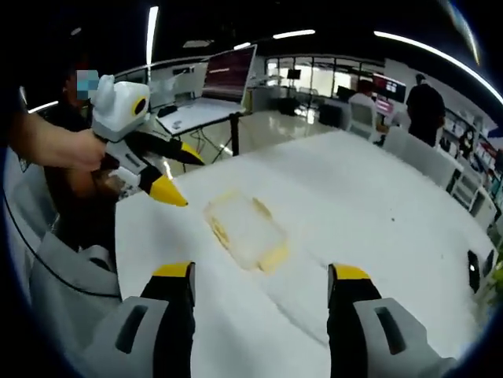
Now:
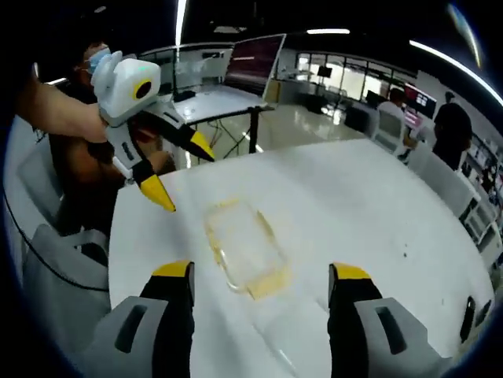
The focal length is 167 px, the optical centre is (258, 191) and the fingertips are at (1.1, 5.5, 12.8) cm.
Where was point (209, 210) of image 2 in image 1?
[208, 204]
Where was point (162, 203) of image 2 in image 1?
[172, 199]
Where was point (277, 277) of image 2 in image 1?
[280, 251]
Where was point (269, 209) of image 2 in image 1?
[264, 196]
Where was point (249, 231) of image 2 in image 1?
[249, 216]
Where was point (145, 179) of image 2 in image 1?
[155, 180]
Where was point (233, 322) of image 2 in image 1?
[245, 297]
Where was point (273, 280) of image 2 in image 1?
[278, 253]
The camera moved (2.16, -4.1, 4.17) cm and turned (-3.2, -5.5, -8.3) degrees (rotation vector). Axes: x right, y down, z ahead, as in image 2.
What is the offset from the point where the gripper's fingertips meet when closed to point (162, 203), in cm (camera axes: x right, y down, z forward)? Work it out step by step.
Same point in image 1: (172, 199)
Lens distortion: too large to triangulate
Depth by eye ≈ 16.2 cm
Right of the camera ≈ -10.6 cm
Down from the camera ≈ 1.3 cm
Offset = (right, down, depth) − fingertips = (-10.6, 1.3, 16.2) − (1.1, 5.5, 12.8) = (-11.7, -4.2, 3.4) cm
Between the fingers? no
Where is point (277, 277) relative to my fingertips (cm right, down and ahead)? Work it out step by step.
Same point in image 1: (280, 251)
Lens distortion: too large to triangulate
Depth by eye ≈ 23.6 cm
Right of the camera ≈ 3.0 cm
Down from the camera ≈ 13.5 cm
Offset = (right, down, depth) − fingertips = (3.0, 13.5, 23.6) − (1.1, 5.5, 12.8) = (1.9, 8.0, 10.8) cm
Between the fingers? no
